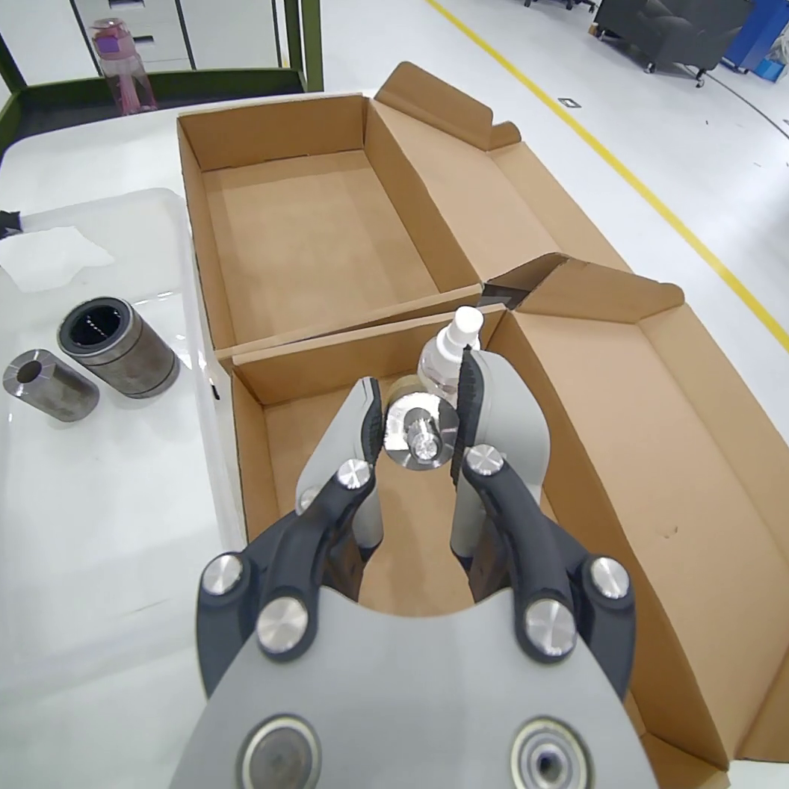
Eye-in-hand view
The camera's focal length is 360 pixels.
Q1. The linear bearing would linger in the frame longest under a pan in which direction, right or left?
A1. Left.

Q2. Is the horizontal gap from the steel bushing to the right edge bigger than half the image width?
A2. Yes.

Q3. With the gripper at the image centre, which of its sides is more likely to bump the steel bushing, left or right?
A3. Left.

